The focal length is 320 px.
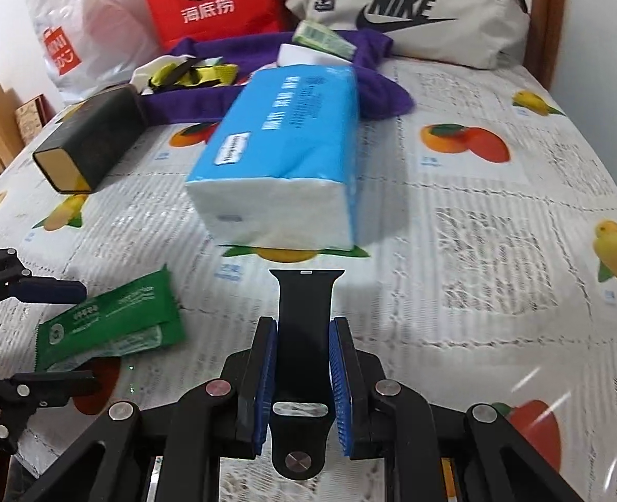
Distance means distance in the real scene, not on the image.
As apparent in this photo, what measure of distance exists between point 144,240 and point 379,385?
0.644 feet

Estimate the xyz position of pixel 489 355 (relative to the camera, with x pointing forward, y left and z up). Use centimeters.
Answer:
(13.7, -9.1, -5.3)

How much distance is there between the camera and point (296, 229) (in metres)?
0.178

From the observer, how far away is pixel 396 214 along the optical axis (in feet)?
0.661

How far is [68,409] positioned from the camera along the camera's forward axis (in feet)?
0.446

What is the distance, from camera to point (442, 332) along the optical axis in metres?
0.149

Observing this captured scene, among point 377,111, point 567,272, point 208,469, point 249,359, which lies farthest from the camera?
point 377,111

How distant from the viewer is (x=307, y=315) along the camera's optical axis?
0.128 metres

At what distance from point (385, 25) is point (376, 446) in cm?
46.4

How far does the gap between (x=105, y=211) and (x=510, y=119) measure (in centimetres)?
40.8

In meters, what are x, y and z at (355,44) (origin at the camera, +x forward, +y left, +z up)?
(0.348, -0.062, 0.266)

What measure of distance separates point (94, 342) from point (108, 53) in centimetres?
51.7

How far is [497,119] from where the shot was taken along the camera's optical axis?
0.268 meters

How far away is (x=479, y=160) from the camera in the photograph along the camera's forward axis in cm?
22.8

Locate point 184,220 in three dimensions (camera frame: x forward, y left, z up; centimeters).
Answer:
(22.1, 9.1, 2.2)

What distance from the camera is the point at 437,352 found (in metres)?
0.143

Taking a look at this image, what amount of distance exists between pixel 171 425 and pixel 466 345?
137 mm

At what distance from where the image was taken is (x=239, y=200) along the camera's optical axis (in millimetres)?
165

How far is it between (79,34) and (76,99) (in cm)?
17.1

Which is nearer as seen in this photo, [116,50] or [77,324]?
[77,324]

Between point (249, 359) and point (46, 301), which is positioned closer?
point (249, 359)

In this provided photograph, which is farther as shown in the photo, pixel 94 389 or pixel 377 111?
pixel 377 111

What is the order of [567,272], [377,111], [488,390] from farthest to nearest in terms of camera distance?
[377,111] → [567,272] → [488,390]
